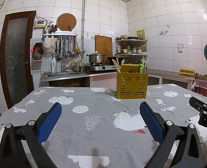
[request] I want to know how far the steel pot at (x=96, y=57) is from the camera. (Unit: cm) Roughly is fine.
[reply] 141
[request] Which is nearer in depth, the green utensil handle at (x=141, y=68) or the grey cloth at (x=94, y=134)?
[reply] grey cloth
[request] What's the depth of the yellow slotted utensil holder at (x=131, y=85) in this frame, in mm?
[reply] 441
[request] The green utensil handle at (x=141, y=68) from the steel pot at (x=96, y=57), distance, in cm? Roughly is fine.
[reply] 104
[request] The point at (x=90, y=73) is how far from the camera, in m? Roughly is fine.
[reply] 1.25
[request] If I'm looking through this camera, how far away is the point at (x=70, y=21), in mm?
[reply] 1354
